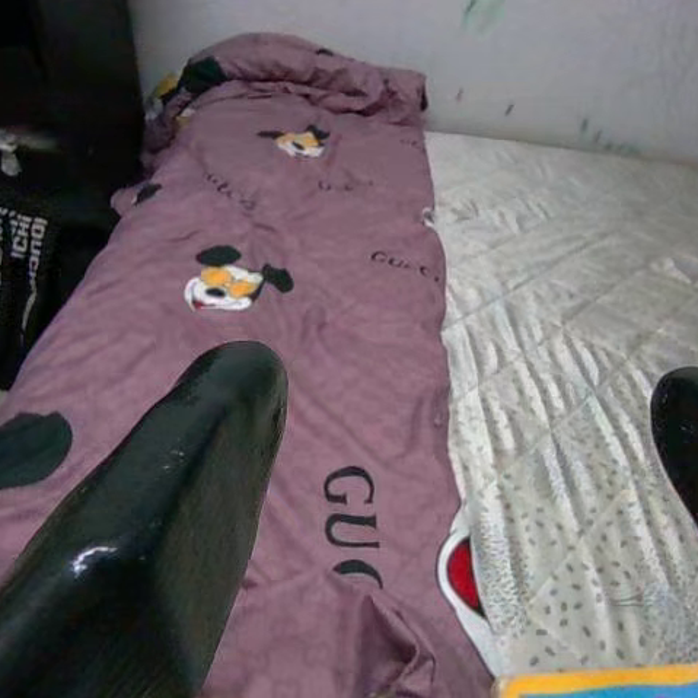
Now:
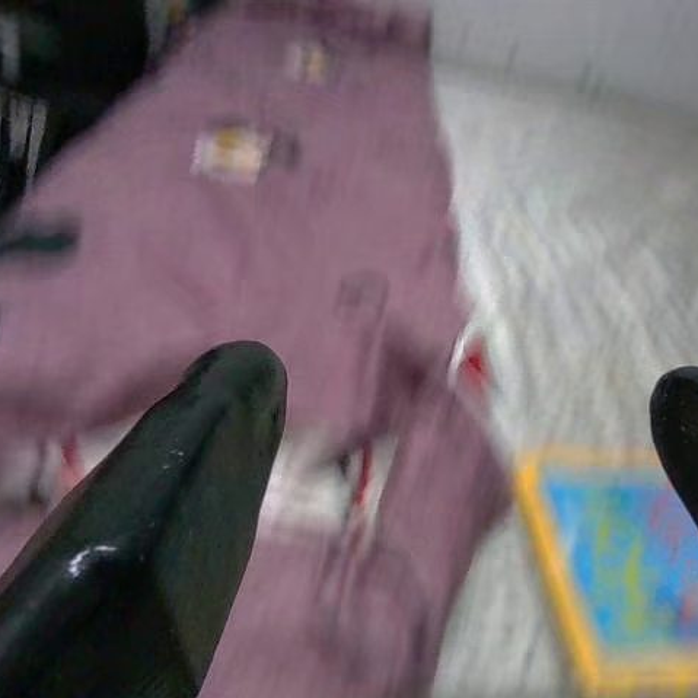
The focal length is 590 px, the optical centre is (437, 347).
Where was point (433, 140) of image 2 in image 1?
[425, 249]
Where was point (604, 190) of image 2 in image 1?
[602, 284]
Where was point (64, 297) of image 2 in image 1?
hidden
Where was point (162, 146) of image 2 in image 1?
[150, 300]
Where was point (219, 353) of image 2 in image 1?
on the gripper
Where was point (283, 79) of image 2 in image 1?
[274, 185]
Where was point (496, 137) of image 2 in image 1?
[492, 224]
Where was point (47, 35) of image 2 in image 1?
[41, 155]
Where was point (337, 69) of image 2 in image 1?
[329, 160]
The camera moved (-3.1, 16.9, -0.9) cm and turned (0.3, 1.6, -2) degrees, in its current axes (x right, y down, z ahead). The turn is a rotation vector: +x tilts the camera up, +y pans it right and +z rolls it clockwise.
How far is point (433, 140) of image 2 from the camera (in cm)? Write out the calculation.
Same point in image 1: (425, 249)
Lens distortion: small
With the camera's turn undone = (425, 249) rotated by (-0.3, -1.6, 2) degrees = (412, 251)
Parallax in y = 251 - 140 = 111 px
Pixels from centre = 251 - 347 = -96 px
Depth = (focal length * move down - pixels from centre * move ahead) / parallax = (590 * 16.9 - (-96) * (-0.9)) / 111 = (9971 - 86.4) / 111 = 9884.6 / 111 = 89.1 cm
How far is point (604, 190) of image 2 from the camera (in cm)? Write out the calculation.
Same point in image 1: (602, 284)
Lens distortion: small
With the camera's turn undone = (602, 284) rotated by (-0.3, -1.6, 2) degrees = (586, 293)
Parallax in y = 293 - 190 = 103 px
Pixels from centre = 293 - 347 = -54 px
Depth = (focal length * move down - pixels from centre * move ahead) / parallax = (590 * 16.9 - (-54) * (-0.9)) / 103 = (9971 - 48.6) / 103 = 9922.4 / 103 = 96.3 cm
